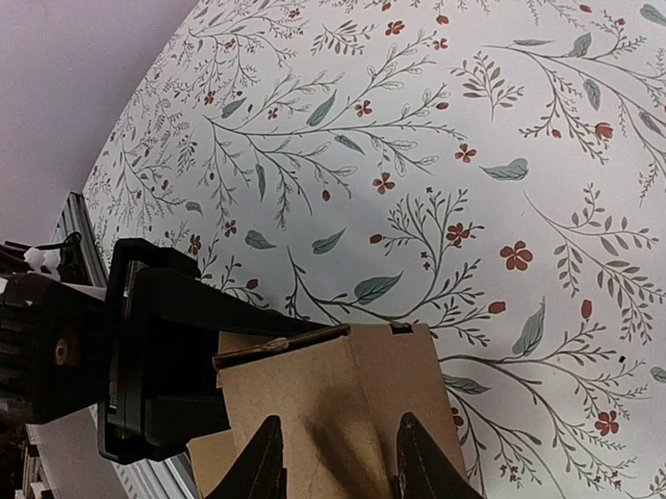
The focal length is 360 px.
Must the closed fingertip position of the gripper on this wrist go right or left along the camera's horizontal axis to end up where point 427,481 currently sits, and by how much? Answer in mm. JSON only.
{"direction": "right", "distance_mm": 18}

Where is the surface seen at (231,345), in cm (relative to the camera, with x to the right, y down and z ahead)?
(-4.5, 4.3, 14.8)

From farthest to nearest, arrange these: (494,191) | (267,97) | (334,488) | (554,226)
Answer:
1. (267,97)
2. (494,191)
3. (554,226)
4. (334,488)

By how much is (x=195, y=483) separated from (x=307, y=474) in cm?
23.9

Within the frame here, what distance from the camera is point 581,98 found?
16.6 centimetres

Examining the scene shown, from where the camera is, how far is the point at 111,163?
0.445m

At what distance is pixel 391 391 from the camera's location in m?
0.107

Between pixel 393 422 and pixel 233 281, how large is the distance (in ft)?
0.642

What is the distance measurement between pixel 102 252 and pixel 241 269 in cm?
27.4

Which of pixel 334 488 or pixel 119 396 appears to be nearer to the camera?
pixel 334 488

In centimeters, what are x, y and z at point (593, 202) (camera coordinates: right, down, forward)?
(14.0, -2.4, 15.6)

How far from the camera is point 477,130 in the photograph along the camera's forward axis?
0.646 ft

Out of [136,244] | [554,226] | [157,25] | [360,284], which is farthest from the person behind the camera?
[157,25]

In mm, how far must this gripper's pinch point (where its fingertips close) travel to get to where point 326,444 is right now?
9

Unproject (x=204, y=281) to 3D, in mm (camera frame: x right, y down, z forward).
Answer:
(-110, 29, 286)

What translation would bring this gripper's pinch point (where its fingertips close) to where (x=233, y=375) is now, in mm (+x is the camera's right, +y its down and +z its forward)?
(-38, -6, 26)

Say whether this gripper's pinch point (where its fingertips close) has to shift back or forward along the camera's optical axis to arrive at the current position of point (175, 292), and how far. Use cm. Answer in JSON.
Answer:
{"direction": "forward", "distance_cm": 3.7}

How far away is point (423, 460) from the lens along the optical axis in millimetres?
67

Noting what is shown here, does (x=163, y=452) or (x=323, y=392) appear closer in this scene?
(x=323, y=392)

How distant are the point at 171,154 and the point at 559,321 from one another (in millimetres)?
386

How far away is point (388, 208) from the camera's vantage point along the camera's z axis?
0.710 feet

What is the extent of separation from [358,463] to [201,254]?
9.63 inches

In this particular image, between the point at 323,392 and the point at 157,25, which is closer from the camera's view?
the point at 323,392

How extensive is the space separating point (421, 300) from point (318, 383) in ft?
0.352

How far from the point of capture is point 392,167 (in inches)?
8.67

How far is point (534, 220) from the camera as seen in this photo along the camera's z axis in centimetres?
17.1

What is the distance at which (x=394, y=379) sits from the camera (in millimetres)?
112
